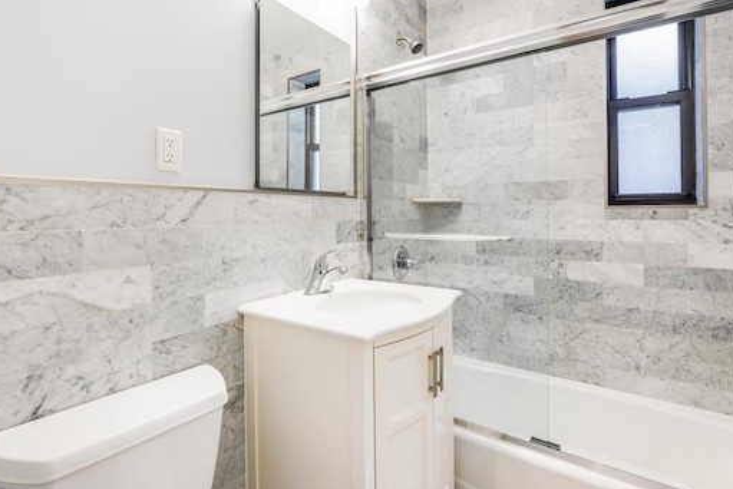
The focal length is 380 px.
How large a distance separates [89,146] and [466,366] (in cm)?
152

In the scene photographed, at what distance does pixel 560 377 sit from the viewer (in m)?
2.00

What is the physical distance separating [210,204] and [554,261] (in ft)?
5.32

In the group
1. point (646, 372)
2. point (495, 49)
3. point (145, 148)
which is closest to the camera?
point (145, 148)

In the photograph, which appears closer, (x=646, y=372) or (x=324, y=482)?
(x=324, y=482)

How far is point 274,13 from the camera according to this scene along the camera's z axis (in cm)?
127

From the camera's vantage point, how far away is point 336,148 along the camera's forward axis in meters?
1.64

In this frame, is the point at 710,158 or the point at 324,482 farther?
the point at 710,158

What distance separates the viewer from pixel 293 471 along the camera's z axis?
112 cm

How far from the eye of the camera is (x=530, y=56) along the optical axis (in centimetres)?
149

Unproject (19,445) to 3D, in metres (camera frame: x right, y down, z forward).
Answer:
(-0.62, 0.36, 0.68)

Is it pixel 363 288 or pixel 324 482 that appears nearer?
pixel 324 482

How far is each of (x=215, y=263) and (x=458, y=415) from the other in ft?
3.51

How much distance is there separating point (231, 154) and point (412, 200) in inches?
40.4

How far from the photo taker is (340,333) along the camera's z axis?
0.98 m

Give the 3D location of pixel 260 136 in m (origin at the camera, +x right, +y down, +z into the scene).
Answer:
(-0.35, -0.36, 1.23)

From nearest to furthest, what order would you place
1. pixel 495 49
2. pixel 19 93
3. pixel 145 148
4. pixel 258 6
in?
pixel 19 93, pixel 145 148, pixel 258 6, pixel 495 49

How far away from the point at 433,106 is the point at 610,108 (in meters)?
0.88

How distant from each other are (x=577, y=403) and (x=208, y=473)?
1686 mm

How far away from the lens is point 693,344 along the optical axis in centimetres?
177

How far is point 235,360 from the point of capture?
1.19 m

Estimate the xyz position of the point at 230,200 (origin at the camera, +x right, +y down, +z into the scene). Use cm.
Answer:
(-42, -14, 115)

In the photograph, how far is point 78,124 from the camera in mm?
813
